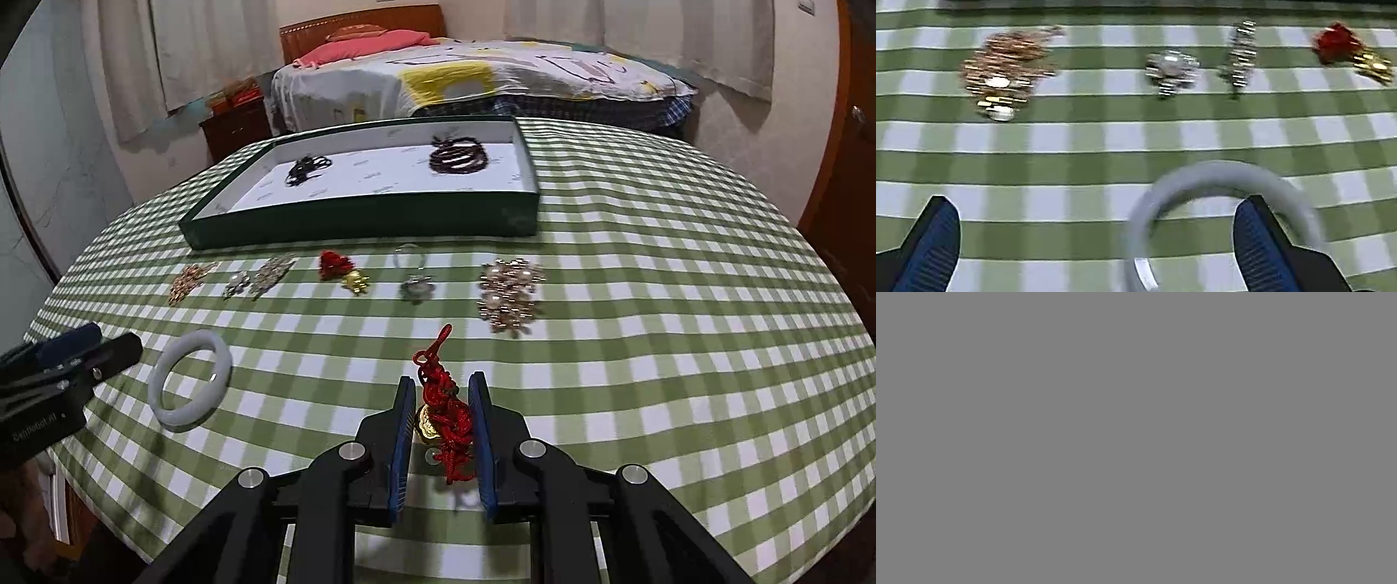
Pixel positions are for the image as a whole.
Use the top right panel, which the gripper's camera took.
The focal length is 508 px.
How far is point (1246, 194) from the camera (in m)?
0.175
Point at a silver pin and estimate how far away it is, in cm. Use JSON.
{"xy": [1238, 55], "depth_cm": 22.2}
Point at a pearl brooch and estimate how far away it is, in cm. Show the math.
Position in the image: (1168, 71)
Edges: (1147, 78), (1198, 67)
Apparent size = sqrt((1198 - 1147)^2 + (78 - 67)^2) = 52 px
Real size: about 2.3 cm
Depth = focal length * real size / apparent size = 508 * 2.3 / 52 = 22.5 cm
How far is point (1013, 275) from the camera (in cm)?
15.3
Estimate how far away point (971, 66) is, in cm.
21.4
